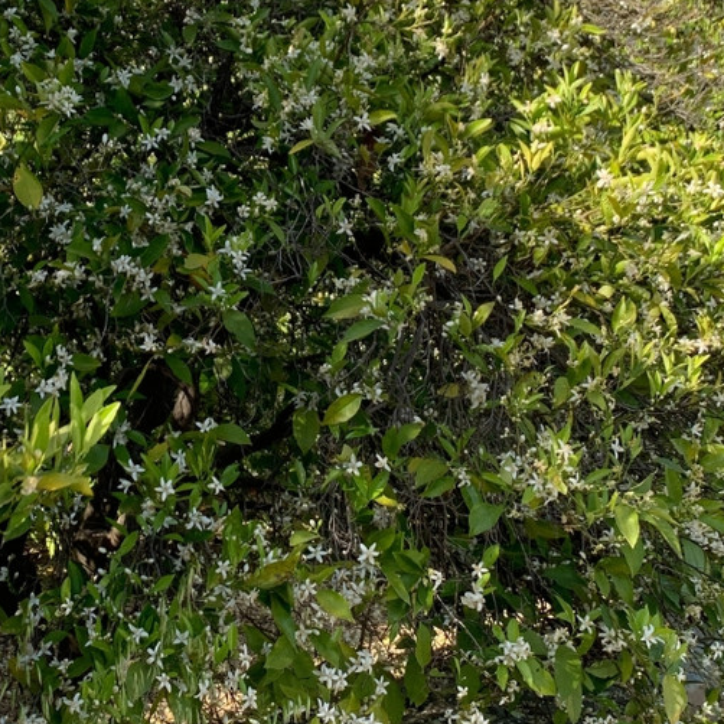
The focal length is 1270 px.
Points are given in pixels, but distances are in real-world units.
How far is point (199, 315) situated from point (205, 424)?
249 mm

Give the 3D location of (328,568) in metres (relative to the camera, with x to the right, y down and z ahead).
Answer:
(-0.06, 0.39, 2.39)

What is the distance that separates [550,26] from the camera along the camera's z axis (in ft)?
10.6

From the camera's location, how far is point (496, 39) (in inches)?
128

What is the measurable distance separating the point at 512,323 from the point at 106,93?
105cm

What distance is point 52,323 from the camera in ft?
8.67

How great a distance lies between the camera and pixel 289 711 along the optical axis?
8.00 feet

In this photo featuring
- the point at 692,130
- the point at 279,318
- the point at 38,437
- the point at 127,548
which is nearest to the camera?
the point at 38,437

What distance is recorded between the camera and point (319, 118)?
263 centimetres

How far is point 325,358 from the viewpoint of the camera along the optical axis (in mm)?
2803

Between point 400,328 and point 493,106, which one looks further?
point 493,106

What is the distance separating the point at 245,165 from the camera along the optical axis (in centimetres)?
281

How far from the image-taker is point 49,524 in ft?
8.52

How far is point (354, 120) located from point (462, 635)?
1.12 meters

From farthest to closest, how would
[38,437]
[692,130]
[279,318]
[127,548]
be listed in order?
[692,130] → [279,318] → [127,548] → [38,437]

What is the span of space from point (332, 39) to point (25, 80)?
2.24 ft

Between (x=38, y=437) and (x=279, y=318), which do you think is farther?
(x=279, y=318)

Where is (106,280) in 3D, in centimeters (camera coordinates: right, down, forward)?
(-53, -17, 261)

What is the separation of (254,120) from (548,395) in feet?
2.98

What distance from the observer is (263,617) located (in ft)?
9.31

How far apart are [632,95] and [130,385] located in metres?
1.38

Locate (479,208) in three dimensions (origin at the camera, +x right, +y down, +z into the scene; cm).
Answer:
(24, -32, 271)

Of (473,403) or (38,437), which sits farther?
(473,403)
